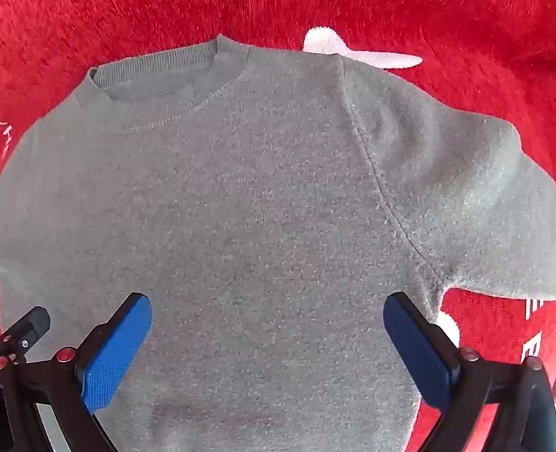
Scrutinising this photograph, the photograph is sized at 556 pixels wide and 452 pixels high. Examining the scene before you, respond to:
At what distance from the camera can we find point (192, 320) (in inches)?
7.26

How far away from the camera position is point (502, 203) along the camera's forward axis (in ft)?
0.611

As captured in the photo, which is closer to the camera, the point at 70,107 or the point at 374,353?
the point at 374,353

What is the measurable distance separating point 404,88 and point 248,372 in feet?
0.894

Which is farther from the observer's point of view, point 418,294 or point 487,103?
point 487,103

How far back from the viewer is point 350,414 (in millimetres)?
167

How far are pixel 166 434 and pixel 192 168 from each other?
223 millimetres

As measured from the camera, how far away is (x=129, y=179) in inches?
8.21

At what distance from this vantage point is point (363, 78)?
0.220 meters

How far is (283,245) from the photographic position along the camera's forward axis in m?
0.193

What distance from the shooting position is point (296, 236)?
19.4 cm

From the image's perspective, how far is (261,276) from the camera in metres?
0.189

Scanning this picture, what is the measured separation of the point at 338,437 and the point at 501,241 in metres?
0.209

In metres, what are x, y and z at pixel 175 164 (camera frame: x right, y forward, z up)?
(-0.083, 0.210, 0.050)

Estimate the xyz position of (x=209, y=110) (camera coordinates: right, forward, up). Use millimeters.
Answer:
(-59, 220, 100)

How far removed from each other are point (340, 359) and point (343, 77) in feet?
0.762

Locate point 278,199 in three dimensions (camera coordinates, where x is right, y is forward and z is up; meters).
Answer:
(0.000, 0.200, 0.019)

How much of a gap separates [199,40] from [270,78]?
0.092m

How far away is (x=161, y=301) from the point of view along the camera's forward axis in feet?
0.615

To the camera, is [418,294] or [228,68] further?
[228,68]

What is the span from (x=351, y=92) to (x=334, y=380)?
233 mm
